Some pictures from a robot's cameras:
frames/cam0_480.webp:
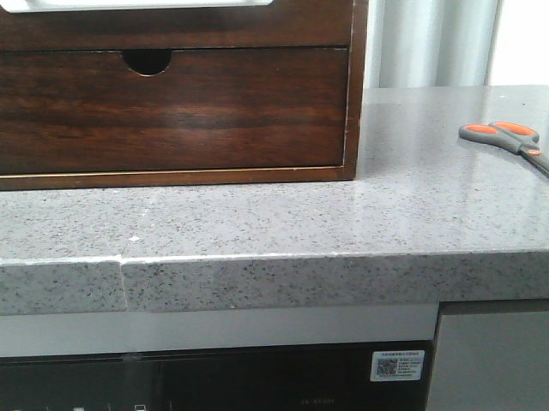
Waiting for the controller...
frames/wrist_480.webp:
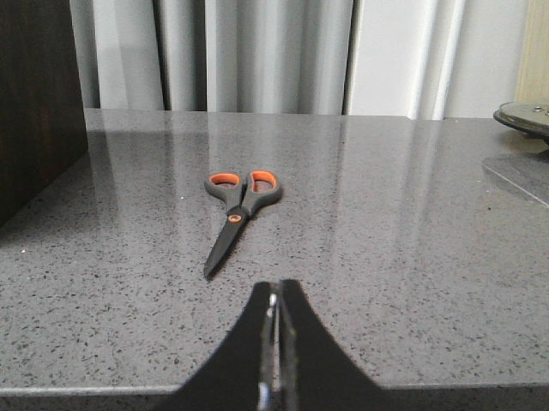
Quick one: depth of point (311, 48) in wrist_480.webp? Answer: ~77.5 cm
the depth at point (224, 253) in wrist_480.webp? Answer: ~31.1 cm
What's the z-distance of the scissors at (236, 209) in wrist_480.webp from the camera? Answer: ~37.5 cm
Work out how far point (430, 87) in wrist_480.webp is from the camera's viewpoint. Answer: ~80.8 cm
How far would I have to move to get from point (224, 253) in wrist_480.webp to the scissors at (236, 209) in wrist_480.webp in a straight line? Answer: ~7.0 cm
